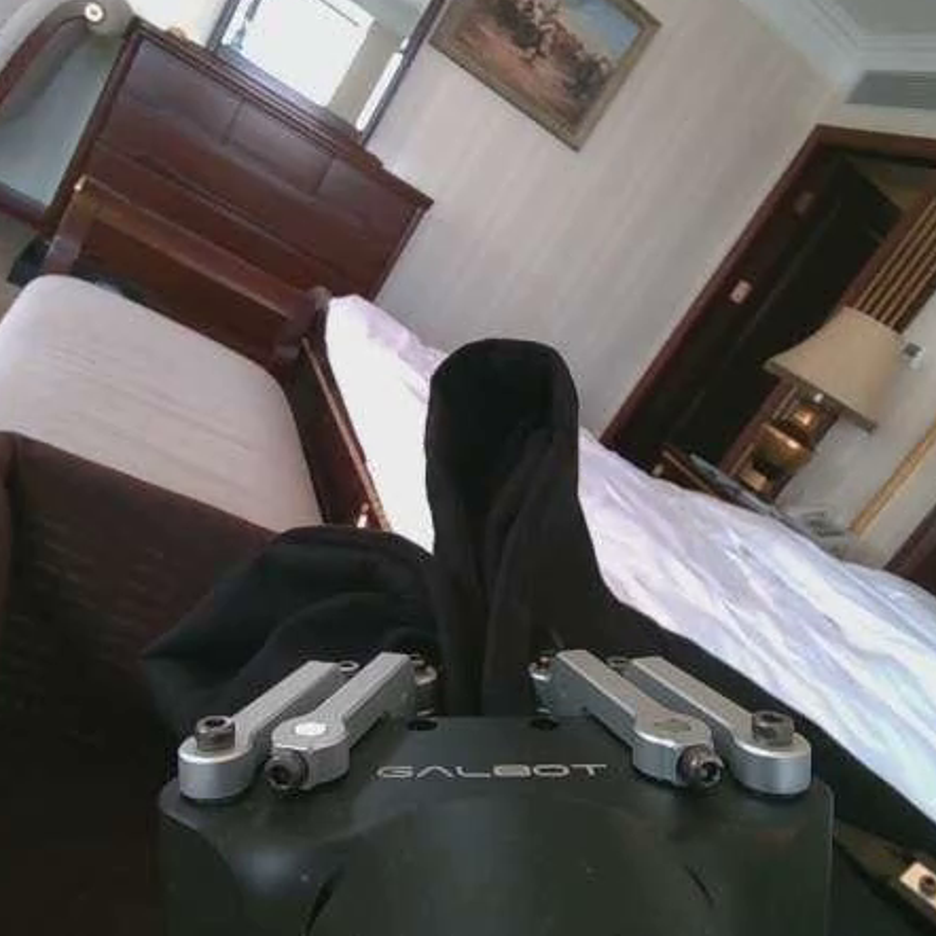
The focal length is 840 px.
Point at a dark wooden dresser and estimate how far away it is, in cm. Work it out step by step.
Position in the image: (208, 162)
Endpoints: (84, 139), (386, 272)
Size in the image = sqrt((386 - 84)**2 + (272 - 139)**2) = 330 px
True size ~ 111.9 cm
Distance = focal length * true size / size in the image = 840 * 111.9 / 330 = 284.8 cm
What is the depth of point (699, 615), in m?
1.022
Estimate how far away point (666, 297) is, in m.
4.080
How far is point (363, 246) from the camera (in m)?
3.099
